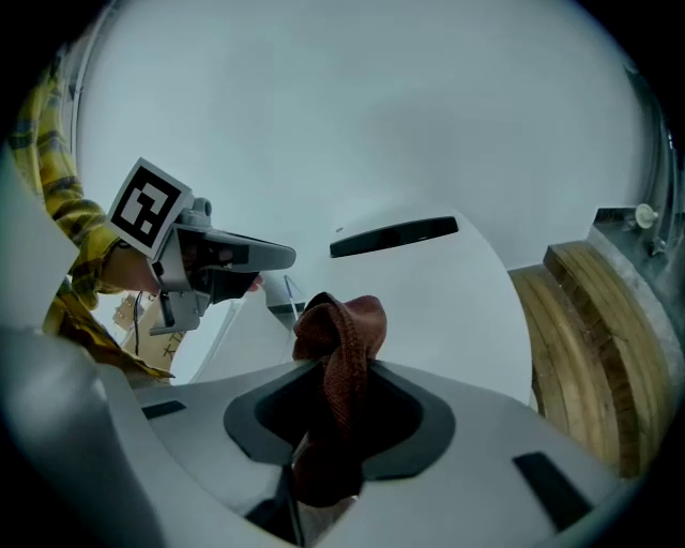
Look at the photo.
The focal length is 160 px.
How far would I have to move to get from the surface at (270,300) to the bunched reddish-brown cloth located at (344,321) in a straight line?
About 103.6 centimetres.
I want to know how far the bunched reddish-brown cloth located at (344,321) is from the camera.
About 10.1 centimetres.
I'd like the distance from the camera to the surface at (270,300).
About 101.0 centimetres.
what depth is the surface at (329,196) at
About 51.0 centimetres.
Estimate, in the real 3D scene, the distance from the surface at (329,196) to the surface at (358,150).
About 17.3 centimetres.
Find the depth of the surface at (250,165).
About 45.6 centimetres.
